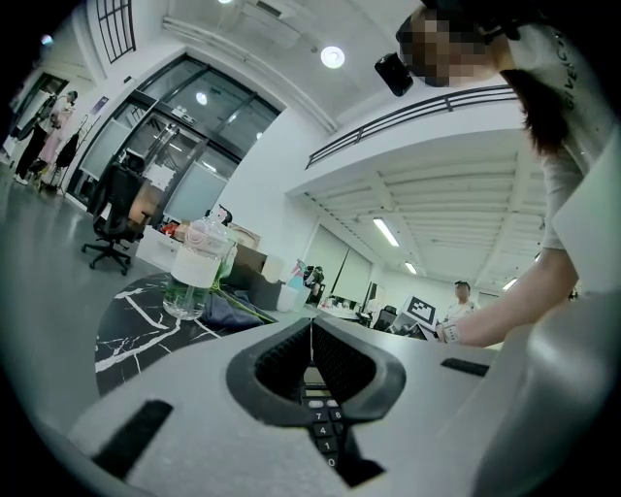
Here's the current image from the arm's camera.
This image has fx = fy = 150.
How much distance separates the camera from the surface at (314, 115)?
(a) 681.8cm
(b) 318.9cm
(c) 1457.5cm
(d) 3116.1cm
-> b
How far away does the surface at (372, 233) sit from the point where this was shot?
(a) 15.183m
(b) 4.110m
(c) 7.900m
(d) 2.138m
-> b
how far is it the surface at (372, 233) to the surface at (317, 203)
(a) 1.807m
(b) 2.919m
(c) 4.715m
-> a
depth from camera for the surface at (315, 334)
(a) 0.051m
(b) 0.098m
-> b
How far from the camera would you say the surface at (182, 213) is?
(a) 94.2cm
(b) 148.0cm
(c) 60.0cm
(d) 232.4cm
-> d
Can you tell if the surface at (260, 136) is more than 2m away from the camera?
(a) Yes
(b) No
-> a
